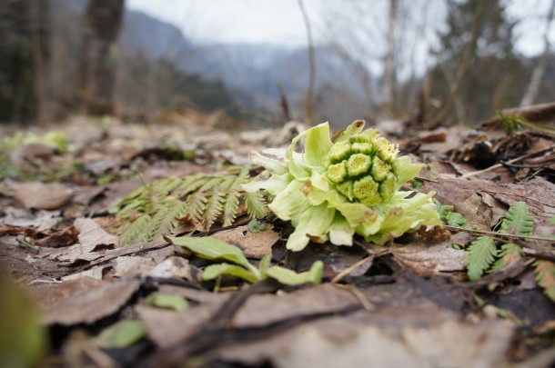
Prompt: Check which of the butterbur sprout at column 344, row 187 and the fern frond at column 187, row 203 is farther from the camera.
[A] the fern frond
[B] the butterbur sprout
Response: A

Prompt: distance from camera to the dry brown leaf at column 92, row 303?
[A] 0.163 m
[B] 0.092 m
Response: A

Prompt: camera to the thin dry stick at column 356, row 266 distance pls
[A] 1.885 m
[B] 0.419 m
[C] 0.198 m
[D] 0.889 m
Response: C

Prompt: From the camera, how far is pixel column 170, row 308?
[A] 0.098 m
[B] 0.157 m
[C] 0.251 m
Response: B

